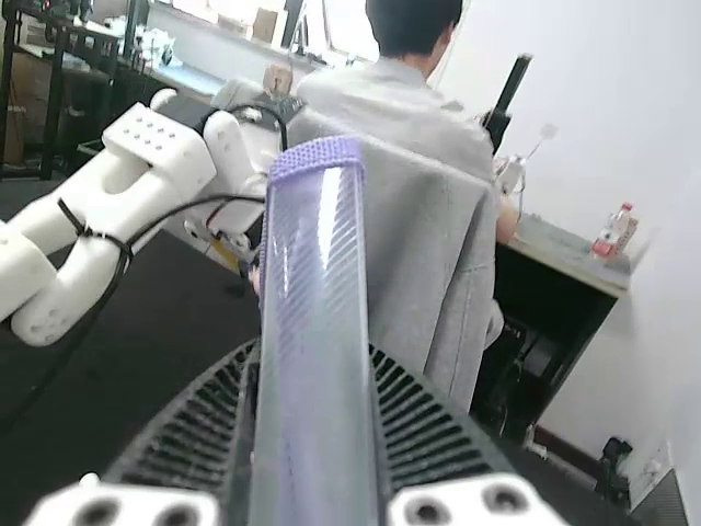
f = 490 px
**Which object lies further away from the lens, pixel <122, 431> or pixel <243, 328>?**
Probably pixel <243, 328>.

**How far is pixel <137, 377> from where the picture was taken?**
Maybe 18.6 inches.

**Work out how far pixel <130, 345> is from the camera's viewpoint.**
Somewhere near 20.2 inches.

